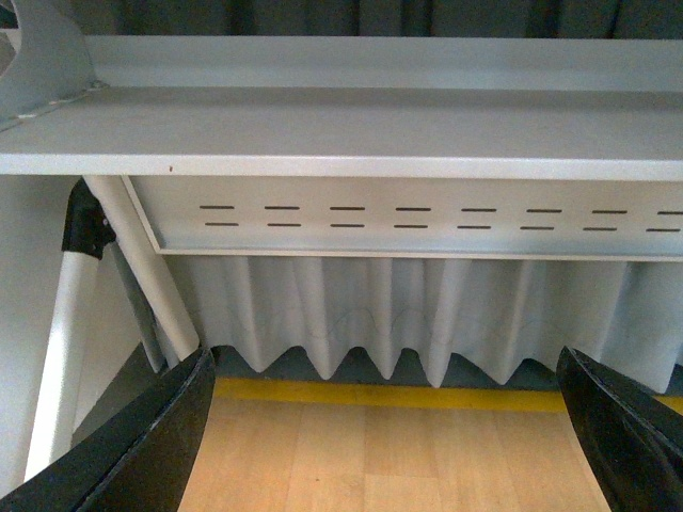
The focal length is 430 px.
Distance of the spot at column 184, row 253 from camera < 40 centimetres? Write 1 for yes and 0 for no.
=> 0
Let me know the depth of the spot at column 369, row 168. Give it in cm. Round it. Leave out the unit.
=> 37
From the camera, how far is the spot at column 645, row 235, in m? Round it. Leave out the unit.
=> 0.60
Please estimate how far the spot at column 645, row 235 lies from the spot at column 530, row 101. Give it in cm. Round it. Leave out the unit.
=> 26
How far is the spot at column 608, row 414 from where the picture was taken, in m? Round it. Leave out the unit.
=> 0.08
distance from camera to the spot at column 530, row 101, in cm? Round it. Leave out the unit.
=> 53
